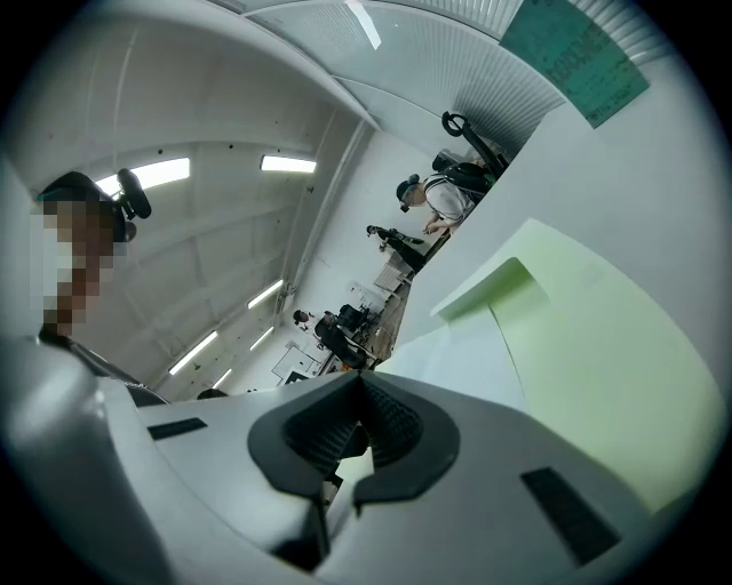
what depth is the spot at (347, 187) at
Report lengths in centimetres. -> around 395.4 cm
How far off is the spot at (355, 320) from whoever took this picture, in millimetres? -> around 5130 mm
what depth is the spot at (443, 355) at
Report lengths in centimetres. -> around 29.6 cm
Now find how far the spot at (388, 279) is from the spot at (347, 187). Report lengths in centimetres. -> around 249.5 cm
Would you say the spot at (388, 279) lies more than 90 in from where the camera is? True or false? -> true
